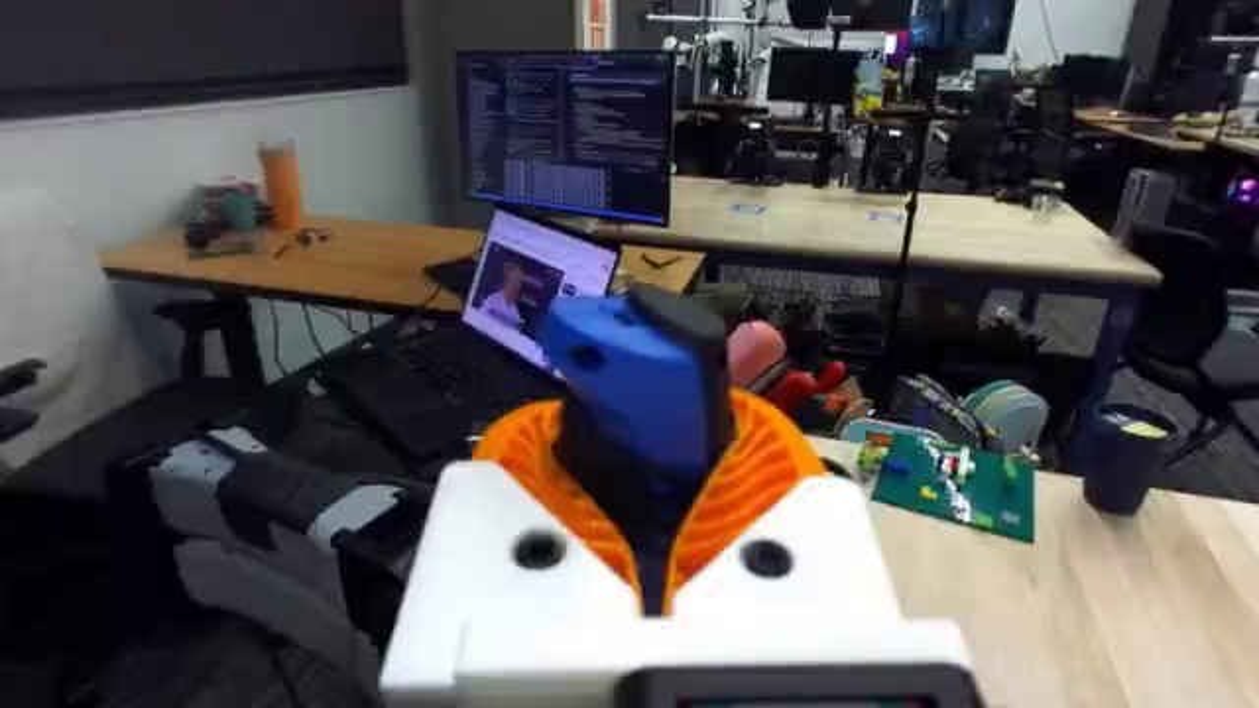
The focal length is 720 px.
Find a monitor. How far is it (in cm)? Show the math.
Position in the image: (565, 111)
Edges: (565, 54), (565, 211)
Size in pixels = 211 - 54 = 157 px
Real size: about 34.0 cm
Distance = focal length * real size / size in pixels = 720 * 34.0 / 157 = 155.9 cm
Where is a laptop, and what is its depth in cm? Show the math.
Position in the image: (429, 384)
Edges: (378, 435), (595, 244)
Size in pixels = sqrt((595 - 378)^2 + (435 - 244)^2) = 289 px
Real size: about 38.5 cm
Distance = focal length * real size / size in pixels = 720 * 38.5 / 289 = 95.9 cm
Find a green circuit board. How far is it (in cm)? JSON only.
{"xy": [951, 482], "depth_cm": 80.3}
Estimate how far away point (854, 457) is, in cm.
85.7
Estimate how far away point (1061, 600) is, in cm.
64.3
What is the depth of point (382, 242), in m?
1.996
